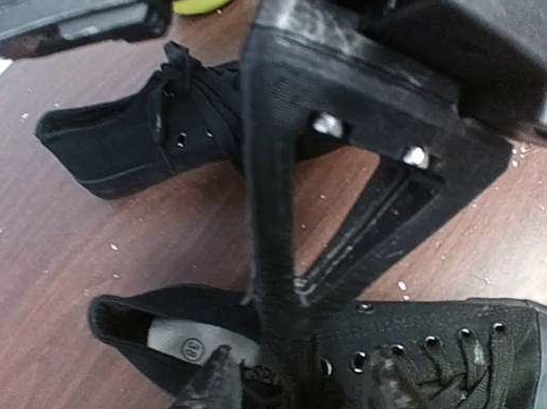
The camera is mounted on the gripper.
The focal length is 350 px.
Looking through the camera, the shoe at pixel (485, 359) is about 122 mm away.
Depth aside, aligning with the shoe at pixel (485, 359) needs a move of 78 mm right and 32 mm down.
